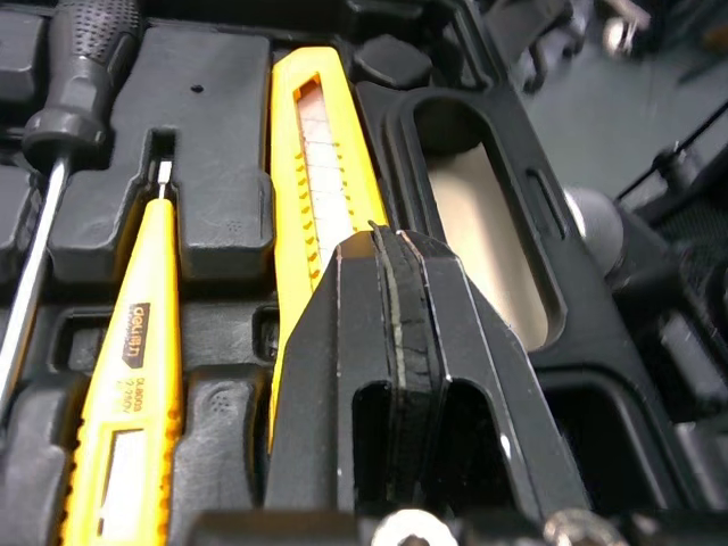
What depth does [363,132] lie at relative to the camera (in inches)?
5.35

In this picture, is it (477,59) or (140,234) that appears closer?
(140,234)

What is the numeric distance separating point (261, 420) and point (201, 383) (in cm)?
1.4

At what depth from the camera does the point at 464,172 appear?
0.504 feet

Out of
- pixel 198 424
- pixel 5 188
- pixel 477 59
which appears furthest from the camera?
pixel 477 59

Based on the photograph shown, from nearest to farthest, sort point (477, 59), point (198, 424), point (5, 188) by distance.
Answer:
point (198, 424), point (5, 188), point (477, 59)

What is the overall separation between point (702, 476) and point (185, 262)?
122 millimetres

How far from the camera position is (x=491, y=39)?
16.8 cm

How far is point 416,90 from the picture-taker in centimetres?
14.5

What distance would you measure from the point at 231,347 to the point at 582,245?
0.097m

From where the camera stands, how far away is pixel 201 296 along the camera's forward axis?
0.106 meters

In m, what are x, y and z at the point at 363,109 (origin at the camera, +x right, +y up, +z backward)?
(0.000, 0.050, -0.140)

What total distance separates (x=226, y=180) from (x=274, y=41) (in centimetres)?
8.2

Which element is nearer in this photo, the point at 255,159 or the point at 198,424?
the point at 198,424

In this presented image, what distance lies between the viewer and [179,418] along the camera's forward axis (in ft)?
0.281

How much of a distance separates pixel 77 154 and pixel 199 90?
39 millimetres

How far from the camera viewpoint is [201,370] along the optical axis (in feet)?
0.293

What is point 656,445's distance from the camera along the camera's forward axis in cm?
9.8

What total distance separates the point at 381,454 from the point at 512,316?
7.5 centimetres

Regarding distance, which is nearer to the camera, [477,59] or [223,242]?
[223,242]

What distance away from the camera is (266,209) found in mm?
108

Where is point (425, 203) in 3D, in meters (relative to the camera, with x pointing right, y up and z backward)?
(0.016, 0.018, -0.117)

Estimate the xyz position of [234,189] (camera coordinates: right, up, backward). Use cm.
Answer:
(-3.2, 2.0, -11.1)
